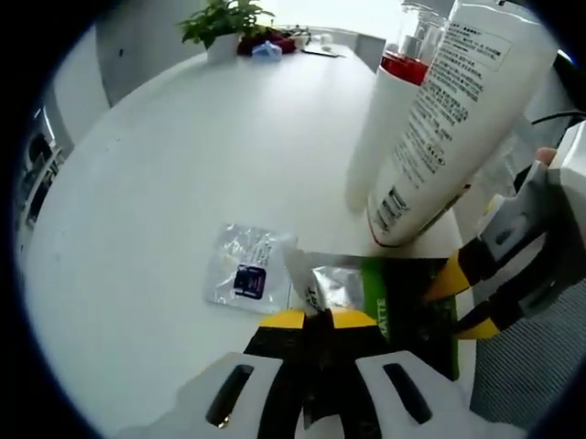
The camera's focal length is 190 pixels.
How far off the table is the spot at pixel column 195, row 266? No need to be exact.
Its height is 0 mm.
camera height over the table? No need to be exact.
It's 136 mm up.
